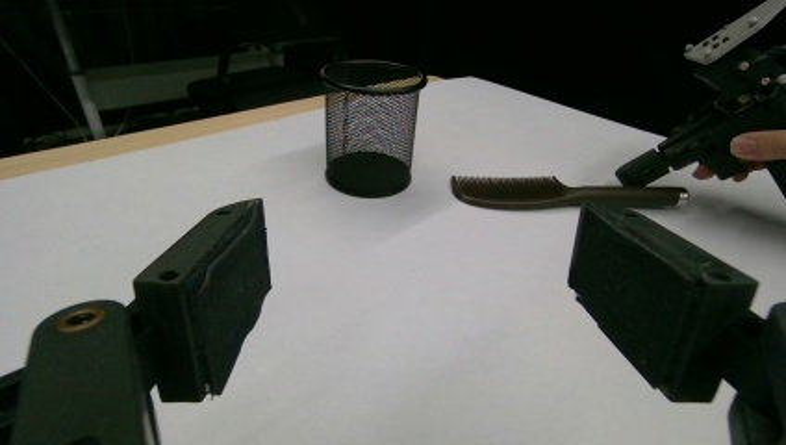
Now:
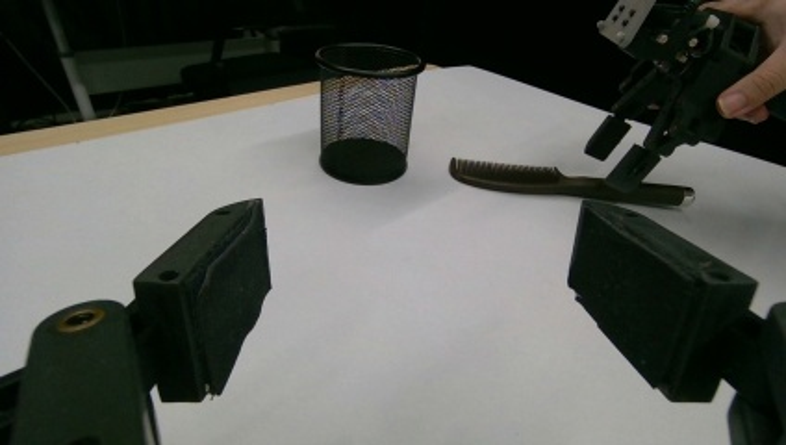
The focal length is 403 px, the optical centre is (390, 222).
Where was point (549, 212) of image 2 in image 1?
[552, 223]
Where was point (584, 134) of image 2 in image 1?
[590, 144]
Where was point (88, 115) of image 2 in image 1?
[97, 132]
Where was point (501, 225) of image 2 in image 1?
[504, 236]
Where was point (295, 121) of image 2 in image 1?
[301, 136]
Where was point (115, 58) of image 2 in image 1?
[124, 75]
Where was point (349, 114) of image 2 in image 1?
[353, 128]
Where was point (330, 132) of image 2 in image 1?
[336, 147]
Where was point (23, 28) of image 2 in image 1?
[36, 48]
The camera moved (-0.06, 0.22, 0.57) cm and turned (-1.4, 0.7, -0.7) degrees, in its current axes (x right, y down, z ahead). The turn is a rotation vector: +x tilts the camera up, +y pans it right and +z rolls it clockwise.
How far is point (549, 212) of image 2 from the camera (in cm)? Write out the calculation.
In image 1: (552, 223)
Lens distortion: small
With the camera's turn undone = (552, 223) rotated by (1.4, -0.7, 0.7) degrees = (546, 215)
Shift in x = 546 - 549 = -3 px, too small to triangulate
Depth: about 34.8 cm
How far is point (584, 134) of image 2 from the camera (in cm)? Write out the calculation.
In image 1: (590, 144)
Lens distortion: small
With the camera's turn undone = (590, 144) rotated by (1.4, -0.7, 0.7) degrees = (586, 137)
Shift in y = 137 - 134 = 3 px, too small to triangulate
Depth: about 50.9 cm
